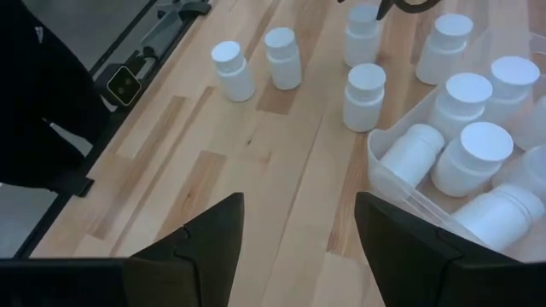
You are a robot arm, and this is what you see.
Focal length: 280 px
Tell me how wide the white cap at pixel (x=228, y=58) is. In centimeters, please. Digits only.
3.3
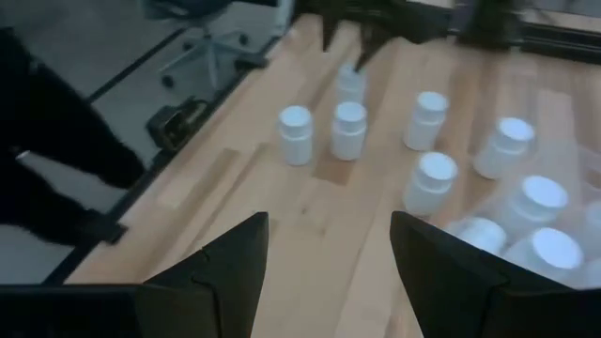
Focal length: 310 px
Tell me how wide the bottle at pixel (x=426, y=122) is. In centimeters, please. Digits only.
3.7
